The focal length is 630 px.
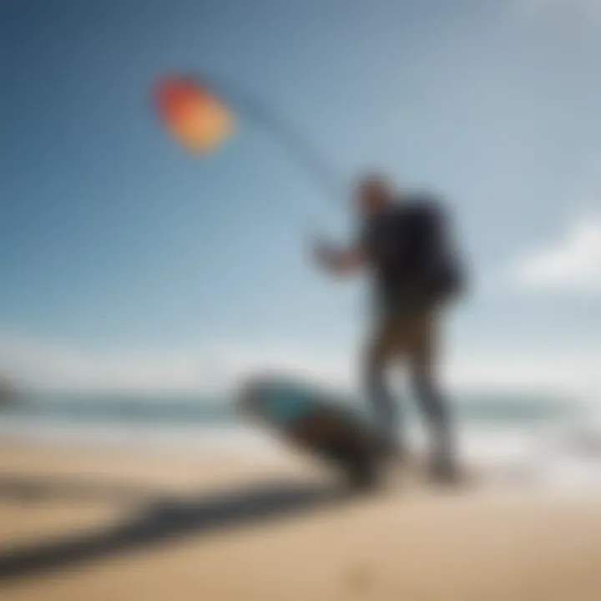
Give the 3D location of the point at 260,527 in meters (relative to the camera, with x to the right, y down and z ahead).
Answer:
(-0.15, 0.83, 2.32)

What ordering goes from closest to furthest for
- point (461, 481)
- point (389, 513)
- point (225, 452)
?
point (389, 513) → point (461, 481) → point (225, 452)

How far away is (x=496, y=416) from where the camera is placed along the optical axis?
11.0 meters

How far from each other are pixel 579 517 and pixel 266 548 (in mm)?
1143

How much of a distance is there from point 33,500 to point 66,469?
0.84 metres

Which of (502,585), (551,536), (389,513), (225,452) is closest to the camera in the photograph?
(502,585)

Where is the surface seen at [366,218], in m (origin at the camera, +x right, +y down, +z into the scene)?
(0.34, -0.43, 3.27)

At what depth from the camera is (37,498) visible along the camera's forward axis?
8.44ft

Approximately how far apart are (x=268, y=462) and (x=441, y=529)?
1.90 metres

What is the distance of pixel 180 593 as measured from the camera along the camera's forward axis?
1641 millimetres

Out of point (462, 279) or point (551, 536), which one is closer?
point (551, 536)

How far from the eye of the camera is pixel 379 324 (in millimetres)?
3422

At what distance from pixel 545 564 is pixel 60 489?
204 cm

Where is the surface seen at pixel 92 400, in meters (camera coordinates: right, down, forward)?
(-4.11, 1.97, 12.45)

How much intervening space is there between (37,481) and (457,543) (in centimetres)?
198

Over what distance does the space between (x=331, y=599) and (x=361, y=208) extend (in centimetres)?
214

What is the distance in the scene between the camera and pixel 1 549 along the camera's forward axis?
1938 millimetres

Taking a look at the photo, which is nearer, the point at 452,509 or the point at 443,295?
the point at 452,509

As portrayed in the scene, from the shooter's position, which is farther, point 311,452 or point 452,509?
point 311,452

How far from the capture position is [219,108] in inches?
170

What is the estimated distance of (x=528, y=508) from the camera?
242 cm

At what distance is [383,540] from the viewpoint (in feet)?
6.86

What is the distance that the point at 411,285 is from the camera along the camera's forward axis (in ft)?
10.6
